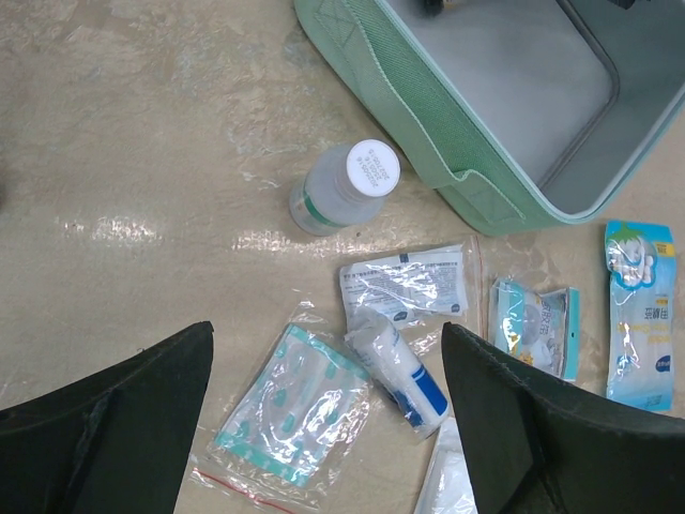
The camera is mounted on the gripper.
Which is at a greater distance from the camera, the spot at (368, 443) or the white cap at (374, 168)? the spot at (368, 443)
Please tell me the depth of the spot at (359, 405) as seen from the camera. 11.5in
Camera-to-spot at (313, 28) range? 11.0in
